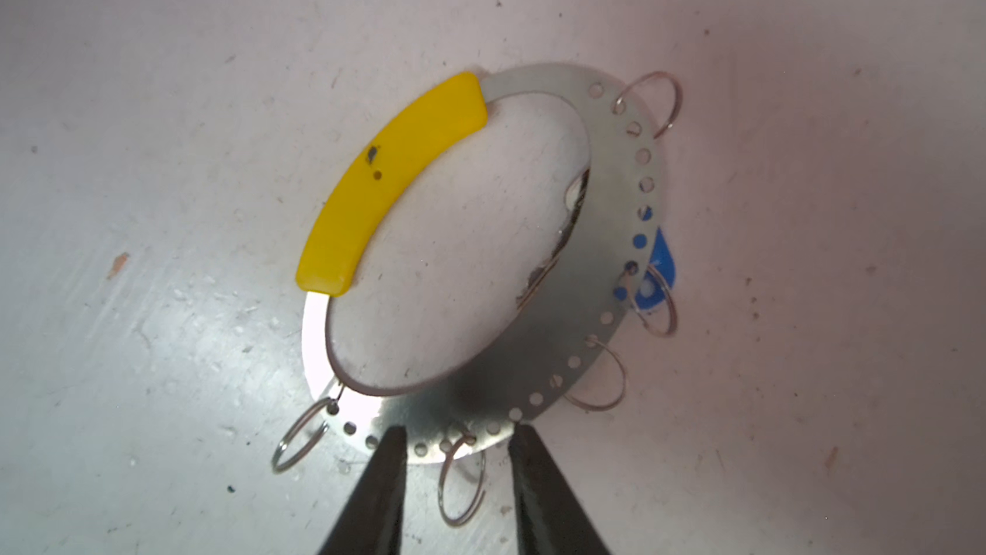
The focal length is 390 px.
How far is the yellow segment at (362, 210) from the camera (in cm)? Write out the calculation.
Physical size: about 8.5 cm
Edges: (300, 287), (475, 75)
Size in the image = sqrt((475 - 300)^2 + (287 - 75)^2) = 275 px
Distance from the camera = focal length * physical size / size in the image = 390 * 8.5 / 275 = 12.1 cm
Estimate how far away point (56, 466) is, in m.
0.126
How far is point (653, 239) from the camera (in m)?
0.131
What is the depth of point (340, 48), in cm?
12.8
